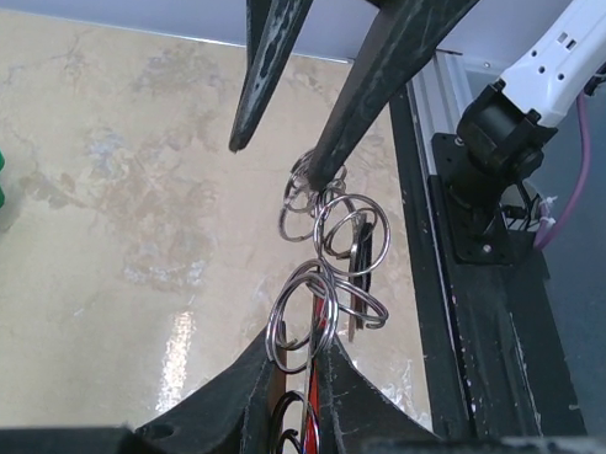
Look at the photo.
In terms of distance from the camera, does the point at [283, 5] exceed the point at [242, 182]? Write 1 for yes and 0 for no.
Answer:
0
Guess how far the point at [251, 340] is from the lens. Give it in inches.
Answer:
17.5 in
Of the point at [527, 113] and the point at [206, 32], which one is farther from the camera?
Answer:
the point at [206, 32]
Who's closer to the camera, the point at [456, 164] or the point at [378, 53]?
Answer:
the point at [378, 53]
Could you tell me how far apart the point at [283, 5] and the point at [206, 32] really are in inches?
Answer:
26.5 in
